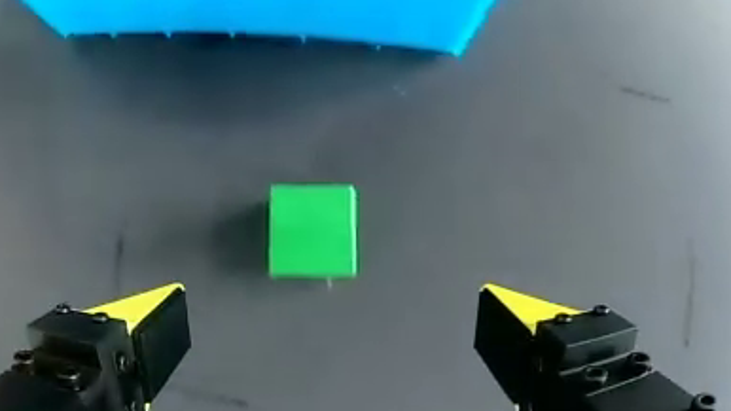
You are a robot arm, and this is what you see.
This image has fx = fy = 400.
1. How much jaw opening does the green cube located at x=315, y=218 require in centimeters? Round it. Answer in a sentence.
Edge to edge, the green cube located at x=315, y=218 spans 3cm.
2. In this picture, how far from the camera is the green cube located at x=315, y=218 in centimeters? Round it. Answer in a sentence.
The distance between the lens and the green cube located at x=315, y=218 is 13cm.
